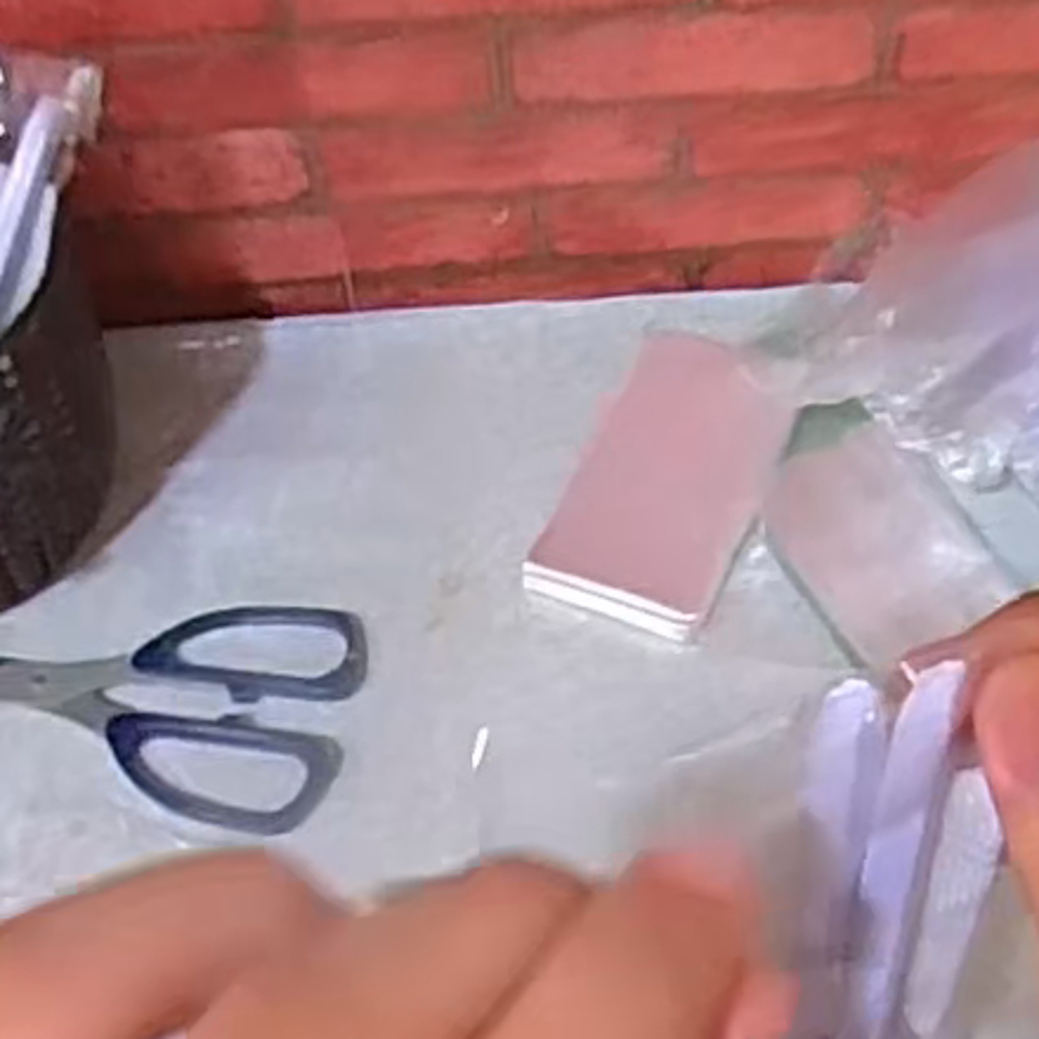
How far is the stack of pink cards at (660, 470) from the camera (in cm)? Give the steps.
Edge pixels: (741, 349), (605, 618)
Actual size: about 11.3 cm
Size in the image = sqrt((741 - 605)^2 + (618 - 349)^2) = 301 px
Focal length: about 1450 px
Depth = focal length * actual size / size in the image = 1450 * 11.3 / 301 = 54.4 cm
